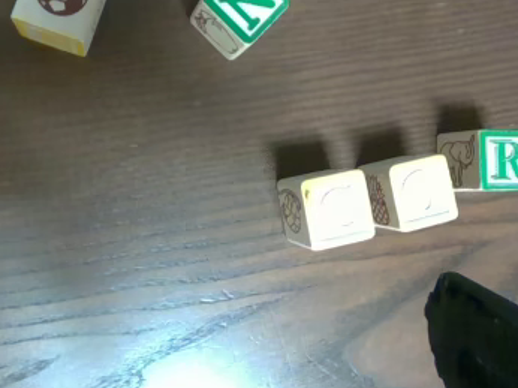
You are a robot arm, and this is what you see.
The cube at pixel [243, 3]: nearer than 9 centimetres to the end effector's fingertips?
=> no
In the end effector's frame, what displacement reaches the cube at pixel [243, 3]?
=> 2.3 centimetres right / 2.9 centimetres up / 13.9 centimetres forward
